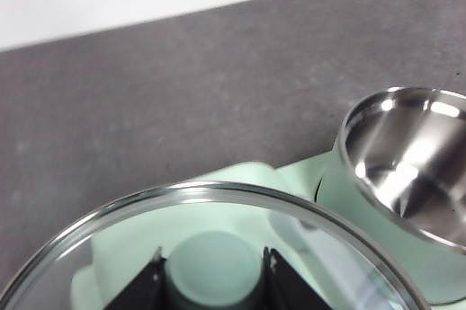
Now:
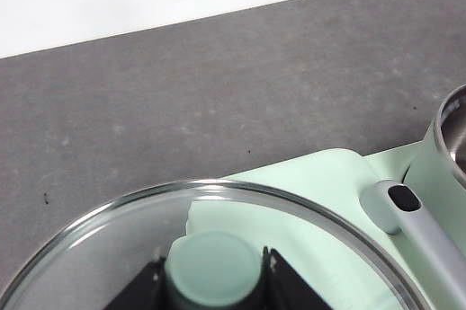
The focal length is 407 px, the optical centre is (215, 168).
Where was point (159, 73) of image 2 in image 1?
[70, 85]
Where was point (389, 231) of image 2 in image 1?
[297, 248]
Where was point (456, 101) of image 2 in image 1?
[359, 114]
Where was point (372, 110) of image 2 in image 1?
[291, 118]
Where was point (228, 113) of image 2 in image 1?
[146, 127]
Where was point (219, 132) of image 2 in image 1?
[136, 147]
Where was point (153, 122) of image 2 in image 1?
[62, 139]
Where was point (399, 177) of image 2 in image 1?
[314, 188]
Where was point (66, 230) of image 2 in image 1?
moved
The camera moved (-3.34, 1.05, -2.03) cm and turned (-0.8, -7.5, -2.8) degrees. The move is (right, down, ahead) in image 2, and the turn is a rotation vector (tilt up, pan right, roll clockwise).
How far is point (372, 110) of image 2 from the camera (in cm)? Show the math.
Match in image 1: (291, 118)
Lens distortion: small
With the camera's turn undone = (291, 118) rotated by (0.8, 7.5, 2.8) degrees = (351, 116)
Disparity in x = 351 − 372 = -21 px
Pixels from centre = 351 − 215 = 136 px
Depth = (focal length × move right − pixels from centre × move ahead) / disparity = (407 × (-3.34) − 136 × (-2.03)) / (-21) = (-1359.38 − (-276.08)) / (-21) = -1083.3 / (-21) = 51.6 cm
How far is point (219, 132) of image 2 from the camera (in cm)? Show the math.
Match in image 1: (136, 147)
Lens distortion: small
With the camera's turn undone = (136, 147) rotated by (0.8, 7.5, 2.8) degrees = (191, 139)
Disparity in x = 191 − 219 = -28 px
Pixels from centre = 191 − 215 = -24 px
Depth = (focal length × move right − pixels from centre × move ahead) / disparity = (407 × (-3.34) − (-24) × (-2.03)) / (-28) = (-1359.38 − 48.72) / (-28) = -1408.1 / (-28) = 50.3 cm
